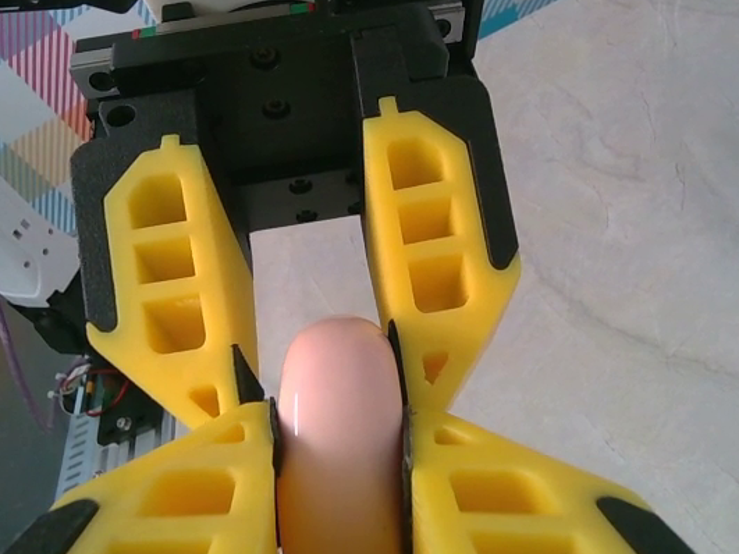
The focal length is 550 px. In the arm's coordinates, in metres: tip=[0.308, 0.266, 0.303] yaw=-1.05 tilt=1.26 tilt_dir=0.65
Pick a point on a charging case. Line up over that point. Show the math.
Charging case: at (340, 455)
Where the gripper would land: (344, 440)
Error right in the image ≈ 0.004 m
Error up in the image ≈ -0.008 m
Image right, in the arm's axes = (cos(yaw), sin(yaw)) = (cos(-1.05), sin(-1.05)) = (0.498, -0.867)
Image up, in the arm's axes = (-sin(yaw), cos(yaw)) = (0.867, 0.498)
Move = error right * image right + error up * image up = 0.004 * (0.498, -0.867) + (-0.008) * (0.867, 0.498) = (-0.005, -0.007) m
New position = tip + move = (0.308, 0.266) + (-0.005, -0.007) = (0.303, 0.259) m
Length of the move = sqrt((-0.005)^2 + (-0.007)^2) = 0.009 m
Lined up already (within 0.02 m)? 0.009 < 0.02, so yes
